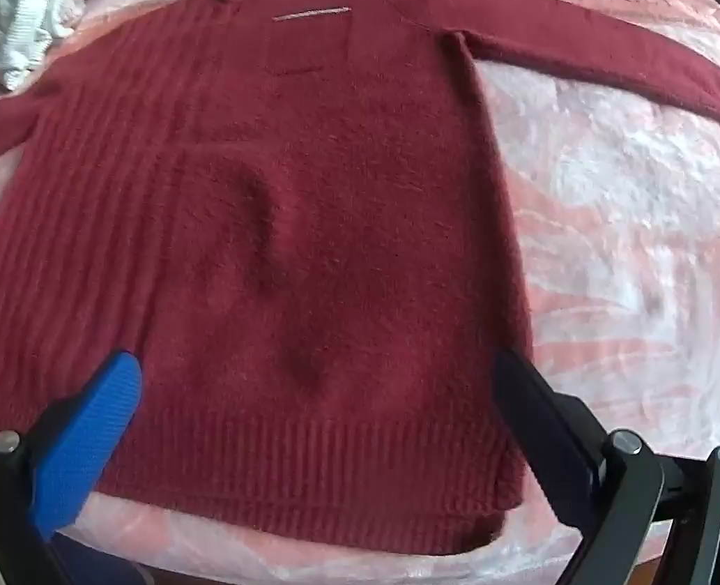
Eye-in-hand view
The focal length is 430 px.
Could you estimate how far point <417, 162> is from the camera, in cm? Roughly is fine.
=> 31cm
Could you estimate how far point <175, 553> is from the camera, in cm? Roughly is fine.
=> 23cm
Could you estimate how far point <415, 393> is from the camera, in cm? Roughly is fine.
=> 25cm
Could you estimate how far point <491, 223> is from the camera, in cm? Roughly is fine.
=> 28cm
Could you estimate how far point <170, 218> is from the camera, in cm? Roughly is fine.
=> 31cm
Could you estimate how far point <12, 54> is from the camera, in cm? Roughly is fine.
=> 41cm
